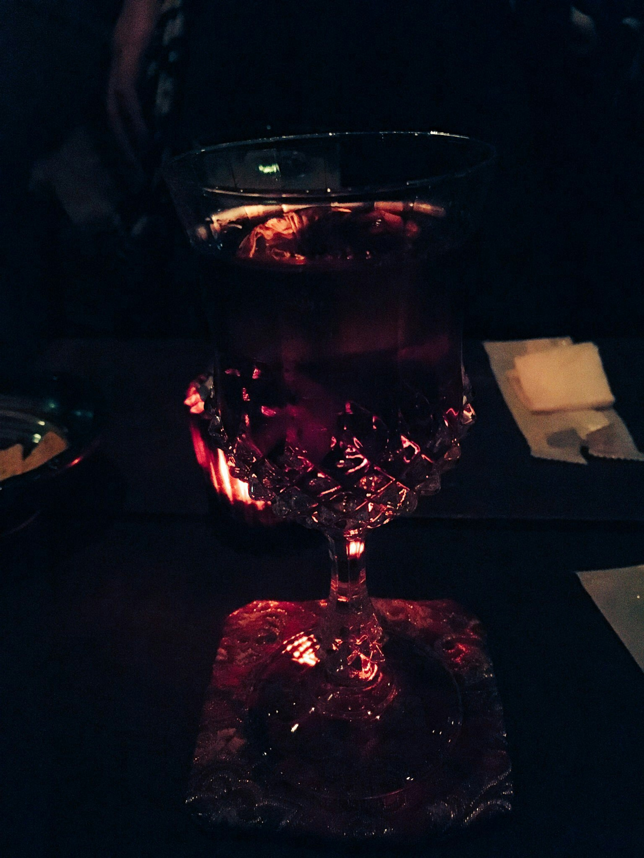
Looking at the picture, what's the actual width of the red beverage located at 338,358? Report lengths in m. Around 0.084 metres, I'd say.
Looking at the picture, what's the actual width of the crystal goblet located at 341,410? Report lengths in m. Around 0.070 metres, I'd say.
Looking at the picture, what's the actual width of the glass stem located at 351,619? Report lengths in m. Around 0.015 metres, I'd say.
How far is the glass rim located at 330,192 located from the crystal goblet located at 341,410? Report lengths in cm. 5.8 centimetres or so.
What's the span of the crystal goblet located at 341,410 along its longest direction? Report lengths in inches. Roughly 7.0 inches at its longest.
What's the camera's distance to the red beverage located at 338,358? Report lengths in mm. Roughly 240 millimetres.
